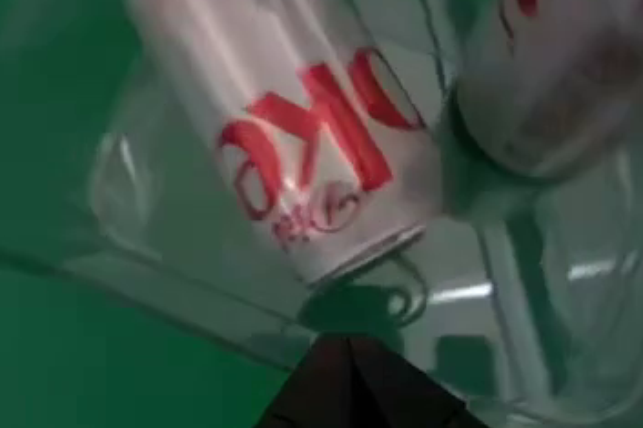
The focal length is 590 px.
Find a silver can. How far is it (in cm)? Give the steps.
Pixel: (303, 113)
Opposite edges: (200, 134), (368, 35)
Size in the image = √((368 − 200)² + (134 − 35)²) = 195 px
Actual size ≈ 6.0 cm
Depth = focal length × actual size / size in the image = 590 × 6.0 / 195 = 18.2 cm
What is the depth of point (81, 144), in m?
0.25
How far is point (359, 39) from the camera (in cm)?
18.1
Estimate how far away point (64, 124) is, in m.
0.25
